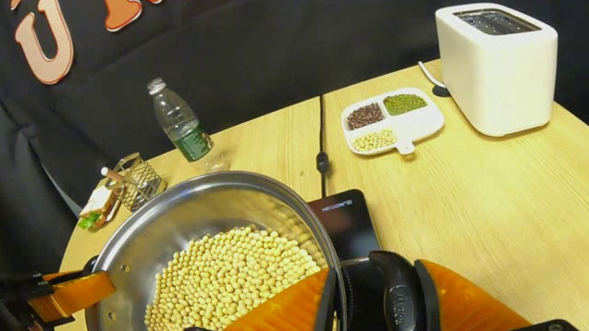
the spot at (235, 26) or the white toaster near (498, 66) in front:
white toaster near (498, 66)
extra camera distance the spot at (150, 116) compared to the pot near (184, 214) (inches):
17.6
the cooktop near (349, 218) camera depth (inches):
11.8
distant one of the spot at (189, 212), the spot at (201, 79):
spot at (201, 79)
